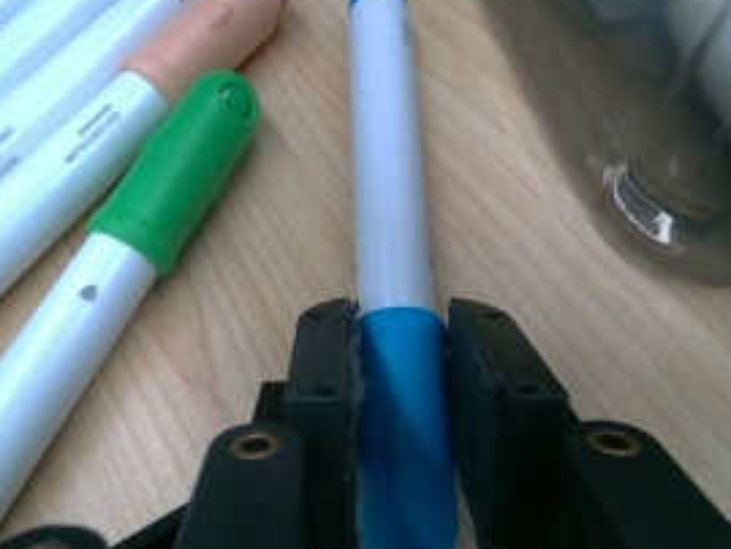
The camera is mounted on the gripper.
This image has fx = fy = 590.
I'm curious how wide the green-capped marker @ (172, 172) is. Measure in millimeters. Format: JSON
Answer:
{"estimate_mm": 17}
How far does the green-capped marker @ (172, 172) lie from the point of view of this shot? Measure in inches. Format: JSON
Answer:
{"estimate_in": 4.6}
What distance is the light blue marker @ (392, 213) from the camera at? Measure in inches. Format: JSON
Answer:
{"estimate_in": 3.9}
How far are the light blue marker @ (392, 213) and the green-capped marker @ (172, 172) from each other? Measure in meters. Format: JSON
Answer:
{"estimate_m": 0.047}
